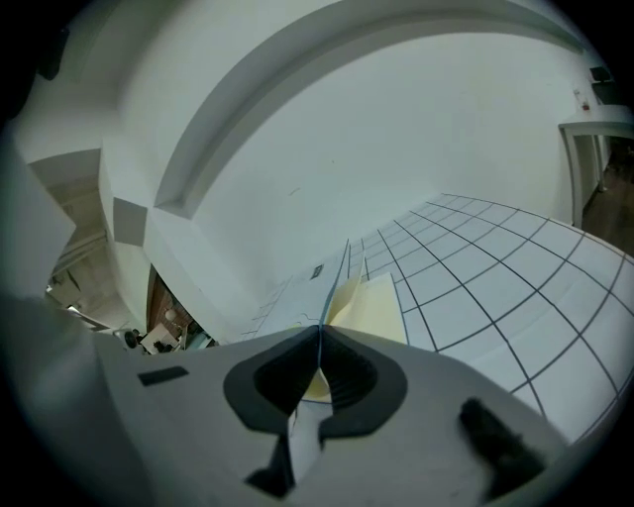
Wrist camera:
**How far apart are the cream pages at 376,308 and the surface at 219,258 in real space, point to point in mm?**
Just about 826 mm.

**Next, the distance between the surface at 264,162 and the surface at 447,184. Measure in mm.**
I'd say 673 mm.

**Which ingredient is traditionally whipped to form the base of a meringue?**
Egg whites

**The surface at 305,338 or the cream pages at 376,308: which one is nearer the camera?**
The closer one is the surface at 305,338.

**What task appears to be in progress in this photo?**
Gripping or turning paper pages

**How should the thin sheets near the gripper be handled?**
They should be held lightly by the edge and moved slowly to avoid creasing or tearing them.

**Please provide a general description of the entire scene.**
A wide-angle view shows a gripper with black fingers positioned at cream-coloured sheets on a white surface patterned with dark grid lines. A plain pale wall rises behind the surface. Assorted clutter is visible at the lower left, and a white table or shelf stands at the far right.

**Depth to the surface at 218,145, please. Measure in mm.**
Maybe 501 mm.

